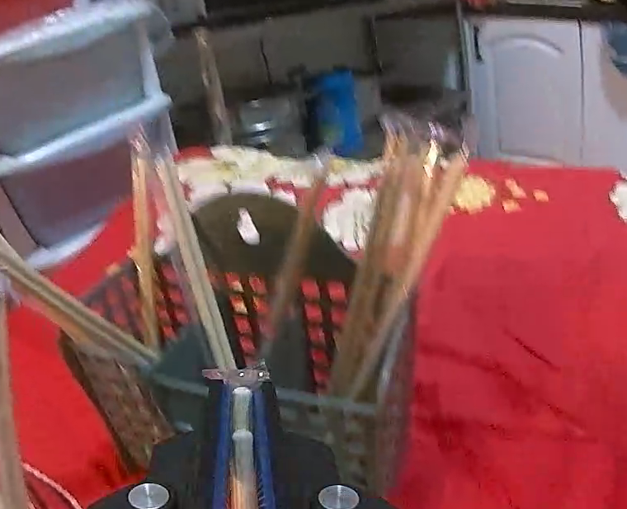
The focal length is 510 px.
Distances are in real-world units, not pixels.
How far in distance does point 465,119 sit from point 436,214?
1.695 m

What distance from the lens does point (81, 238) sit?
739 mm

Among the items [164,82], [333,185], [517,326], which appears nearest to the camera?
[517,326]

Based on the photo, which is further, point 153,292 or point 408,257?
point 153,292

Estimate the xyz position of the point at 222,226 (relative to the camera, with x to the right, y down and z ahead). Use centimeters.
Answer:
(-4.7, -1.5, 26.0)

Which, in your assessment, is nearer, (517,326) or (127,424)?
(127,424)

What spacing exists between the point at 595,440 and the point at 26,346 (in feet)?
1.543

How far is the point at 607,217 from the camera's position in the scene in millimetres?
468

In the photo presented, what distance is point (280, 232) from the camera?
24.9 cm

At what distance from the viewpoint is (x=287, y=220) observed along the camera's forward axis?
9.62 inches

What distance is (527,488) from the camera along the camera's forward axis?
0.240 meters

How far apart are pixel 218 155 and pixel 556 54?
1.307 metres

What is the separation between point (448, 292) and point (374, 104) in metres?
1.005

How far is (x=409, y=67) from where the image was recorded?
1804mm

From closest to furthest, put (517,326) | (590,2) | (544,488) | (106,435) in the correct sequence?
(544,488) → (106,435) → (517,326) → (590,2)

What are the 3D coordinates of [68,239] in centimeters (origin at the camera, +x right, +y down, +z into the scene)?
(-38.6, -2.6, 73.5)

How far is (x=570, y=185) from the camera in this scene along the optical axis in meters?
0.534

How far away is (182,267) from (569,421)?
0.805 ft

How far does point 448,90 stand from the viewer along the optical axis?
1.727m

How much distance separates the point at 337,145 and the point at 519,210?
0.721m

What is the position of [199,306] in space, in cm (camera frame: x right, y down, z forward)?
(-5.9, 2.7, 25.9)

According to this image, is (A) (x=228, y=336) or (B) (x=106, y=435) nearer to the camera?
(A) (x=228, y=336)

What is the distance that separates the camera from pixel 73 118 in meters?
0.693
